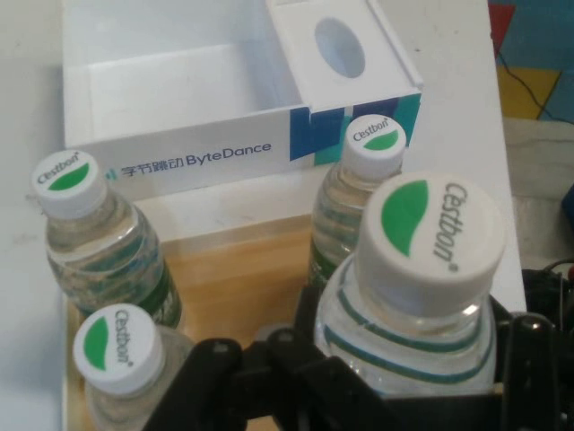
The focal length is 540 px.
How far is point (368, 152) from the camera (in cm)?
27.7
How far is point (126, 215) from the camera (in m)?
0.293
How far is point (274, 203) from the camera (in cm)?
49.1
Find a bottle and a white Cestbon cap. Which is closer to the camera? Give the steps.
Bottle: at (106, 260), depth ≈ 28.9 cm
White Cestbon cap: at (70, 188), depth ≈ 25.9 cm
Depths: 25.9 < 28.9
Closer: white Cestbon cap
